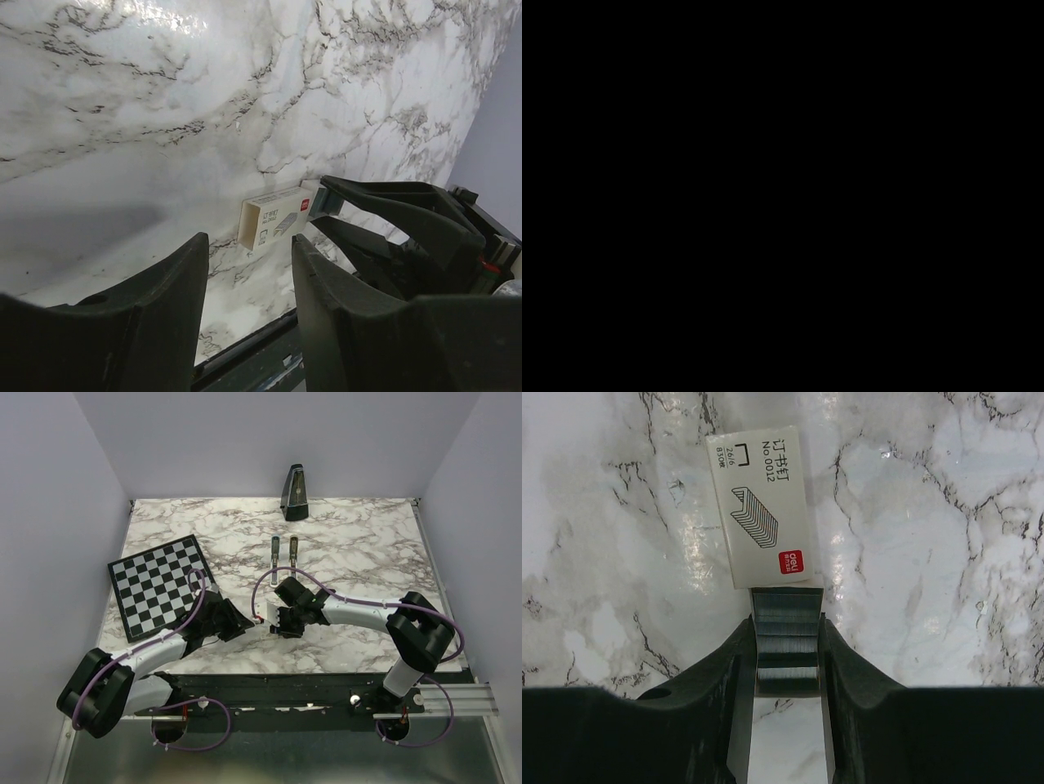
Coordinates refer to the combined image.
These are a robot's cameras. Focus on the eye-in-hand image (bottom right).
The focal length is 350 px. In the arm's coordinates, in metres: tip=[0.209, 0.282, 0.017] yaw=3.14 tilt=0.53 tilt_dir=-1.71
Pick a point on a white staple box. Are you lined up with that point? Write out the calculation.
White staple box: pixel (762, 506)
Where the gripper would land: (788, 626)
Error right in the image ≈ -0.008 m
Error up in the image ≈ 0.052 m
Image right, in the arm's axes = (cos(yaw), sin(yaw)) = (cos(3.14), sin(3.14)) = (-1.000, 0.002)
Image up, in the arm's axes = (-sin(yaw), cos(yaw)) = (-0.002, -1.000)
Move = error right × image right + error up × image up = -0.008 × (-1.000, 0.002) + 0.052 × (-0.002, -1.000) = (0.008, -0.052) m
Goal = tip + move = (0.209, 0.282) + (0.008, -0.052) = (0.217, 0.230) m
Length of the move = √(0.008² + (-0.052)²) = 0.053 m
Lined up (within 0.02 m)? 0.053 ≥ 0.02, so no
